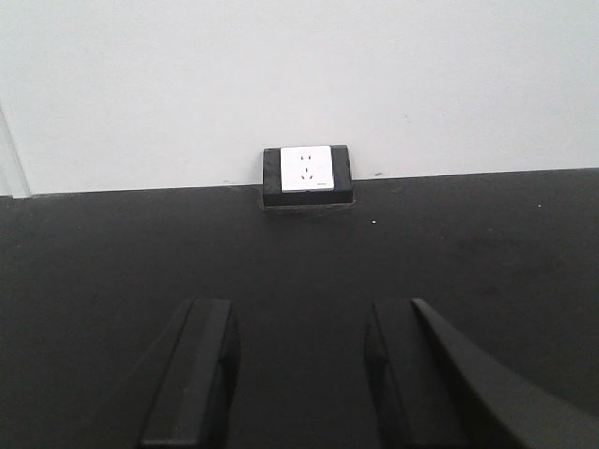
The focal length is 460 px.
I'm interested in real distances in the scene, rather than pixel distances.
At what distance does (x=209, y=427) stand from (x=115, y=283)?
1.831 feet

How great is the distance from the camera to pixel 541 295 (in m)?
0.535

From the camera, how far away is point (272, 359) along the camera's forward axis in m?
0.466

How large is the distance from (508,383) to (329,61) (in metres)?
0.705

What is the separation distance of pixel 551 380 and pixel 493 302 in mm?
111

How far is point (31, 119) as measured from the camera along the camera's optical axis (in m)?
0.769

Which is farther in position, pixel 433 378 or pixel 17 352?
pixel 17 352

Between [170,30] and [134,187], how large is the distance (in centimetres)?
28.3

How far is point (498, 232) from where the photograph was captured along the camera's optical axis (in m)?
0.655

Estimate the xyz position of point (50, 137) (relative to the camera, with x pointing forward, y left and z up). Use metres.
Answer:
(0.784, 0.419, 0.123)

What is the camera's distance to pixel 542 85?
29.76 inches

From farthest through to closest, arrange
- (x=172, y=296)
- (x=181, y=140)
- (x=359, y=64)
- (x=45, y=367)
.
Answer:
(x=181, y=140), (x=359, y=64), (x=172, y=296), (x=45, y=367)

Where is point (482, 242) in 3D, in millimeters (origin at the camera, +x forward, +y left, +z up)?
(635, -250, -45)

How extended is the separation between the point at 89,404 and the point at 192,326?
0.399 meters

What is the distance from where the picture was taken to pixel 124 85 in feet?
2.446

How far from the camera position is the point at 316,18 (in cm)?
70.2

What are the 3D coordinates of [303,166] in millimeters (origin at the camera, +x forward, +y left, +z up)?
(762, -7, 71)

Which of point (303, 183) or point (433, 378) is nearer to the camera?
point (433, 378)

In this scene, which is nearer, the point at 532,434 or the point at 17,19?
the point at 532,434

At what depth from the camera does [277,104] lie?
764 mm

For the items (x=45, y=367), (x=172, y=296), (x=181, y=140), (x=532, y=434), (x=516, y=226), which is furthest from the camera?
(x=181, y=140)

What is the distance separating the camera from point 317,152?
775 millimetres

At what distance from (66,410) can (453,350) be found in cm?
44.2
